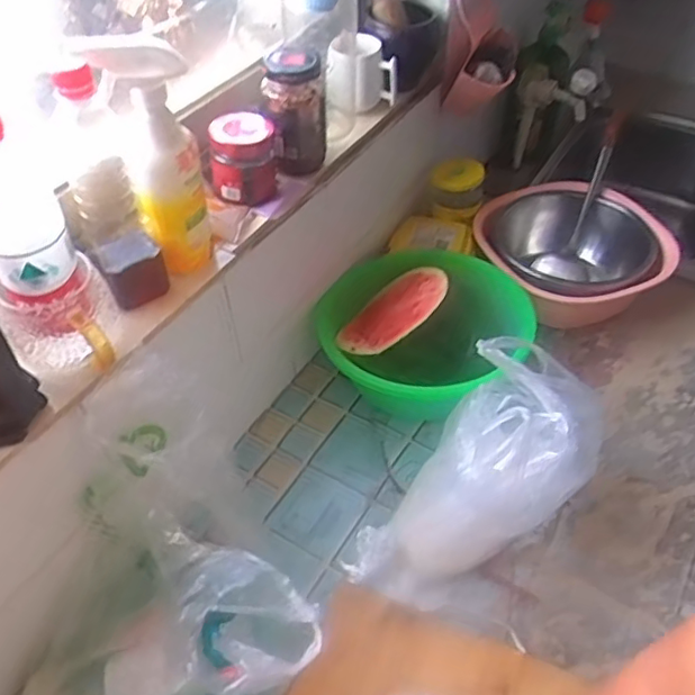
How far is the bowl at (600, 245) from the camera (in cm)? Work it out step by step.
Endpoints: (486, 241), (657, 241)
Real span ~ 26.6 cm
Apparent span = 657 - 486 = 171 px
Focal length ~ 670 px
Distance = focal length * real span / apparent span = 670 * 26.6 / 171 = 104.2 cm
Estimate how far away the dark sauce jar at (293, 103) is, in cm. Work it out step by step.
Endpoints: (291, 45), (297, 176)
Real span ~ 15.2 cm
Apparent span = sqrt((297 - 291)**2 + (176 - 45)**2) = 131 px
Distance = focal length * real span / apparent span = 670 * 15.2 / 131 = 77.7 cm
